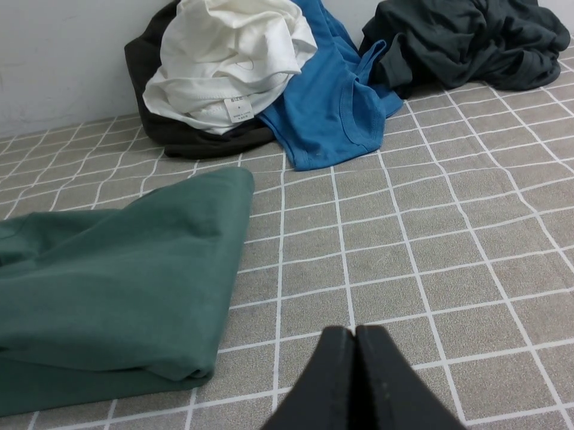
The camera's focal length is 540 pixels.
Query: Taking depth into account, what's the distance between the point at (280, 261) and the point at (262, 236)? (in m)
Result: 0.04
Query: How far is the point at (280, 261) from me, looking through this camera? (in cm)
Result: 41
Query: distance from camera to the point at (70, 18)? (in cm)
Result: 73
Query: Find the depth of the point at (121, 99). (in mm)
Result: 784
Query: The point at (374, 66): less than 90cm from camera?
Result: Yes.
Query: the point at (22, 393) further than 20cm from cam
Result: Yes.
